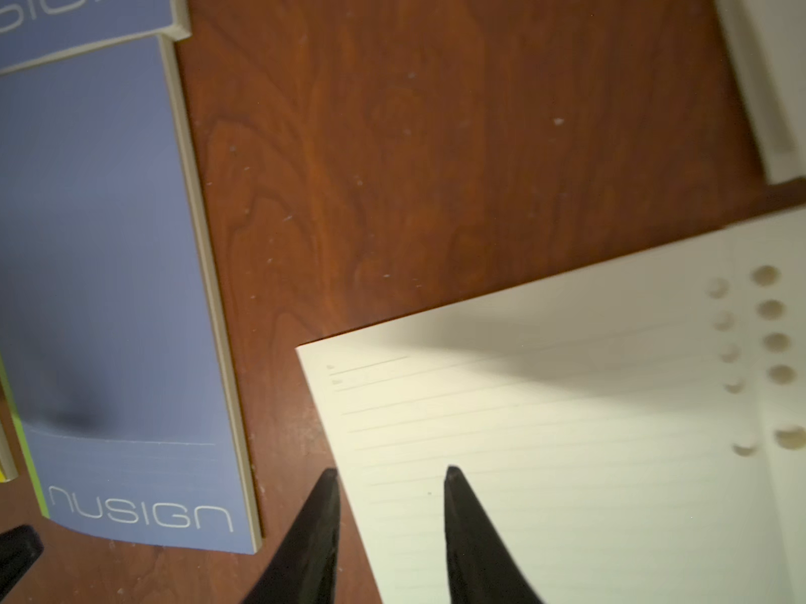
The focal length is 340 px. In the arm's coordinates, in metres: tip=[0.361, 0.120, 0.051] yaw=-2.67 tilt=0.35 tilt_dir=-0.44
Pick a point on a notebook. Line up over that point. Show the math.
Notebook: pixel (654, 399)
Spot straight below the gripper: (423, 416)
Offset right in the image ~ 0.078 m
Offset up in the image ~ 0.016 m
Image right, in the arm's axes = (cos(yaw), sin(yaw)) = (cos(-2.67), sin(-2.67)) = (-0.891, -0.454)
Image up, in the arm's axes = (-sin(yaw), cos(yaw)) = (0.454, -0.891)
Move = offset right * image right + offset up * image up = 0.078 * (-0.891, -0.454) + 0.016 * (0.454, -0.891) = (-0.062, -0.050) m
New position = tip + move = (0.361, 0.120) + (-0.062, -0.050) = (0.299, 0.070) m
Distance to move = sqrt((-0.062)**2 + (-0.050)**2) = 0.080 m
Lined up already (within 0.02 m)? 0.080 >= 0.02, so no
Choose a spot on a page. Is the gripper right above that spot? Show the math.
Page: pixel (570, 384)
Spot straight below the gripper: (423, 416)
Offset right in the image ~ 0.052 m
Offset up in the image ~ 0.018 m
Image right, in the arm's axes = (cos(yaw), sin(yaw)) = (cos(-2.67), sin(-2.67)) = (-0.891, -0.454)
Image up, in the arm's axes = (-sin(yaw), cos(yaw)) = (0.454, -0.891)
Move = offset right * image right + offset up * image up = 0.052 * (-0.891, -0.454) + 0.018 * (0.454, -0.891) = (-0.038, -0.040) m
New position = tip + move = (0.361, 0.120) + (-0.038, -0.040) = (0.323, 0.080) m
Distance to move = sqrt((-0.038)**2 + (-0.040)**2) = 0.055 m
Lined up (within 0.02 m)? 0.055 >= 0.02, so no
